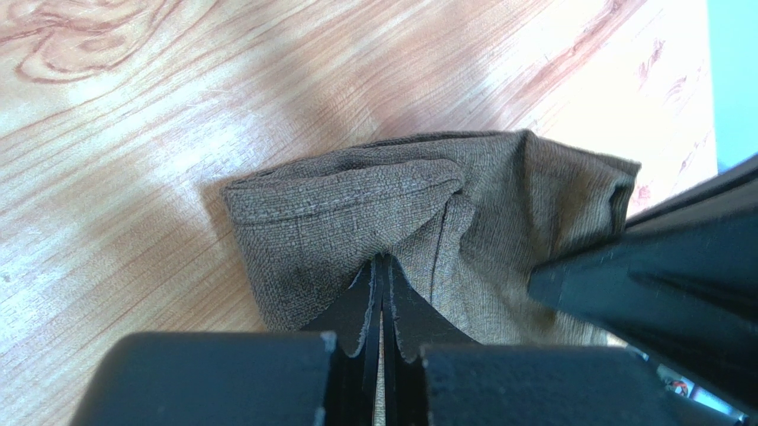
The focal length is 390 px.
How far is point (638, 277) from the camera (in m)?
0.114
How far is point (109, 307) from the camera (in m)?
0.107
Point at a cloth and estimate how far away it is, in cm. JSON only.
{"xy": [475, 203], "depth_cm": 15.1}
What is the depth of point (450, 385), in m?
0.031
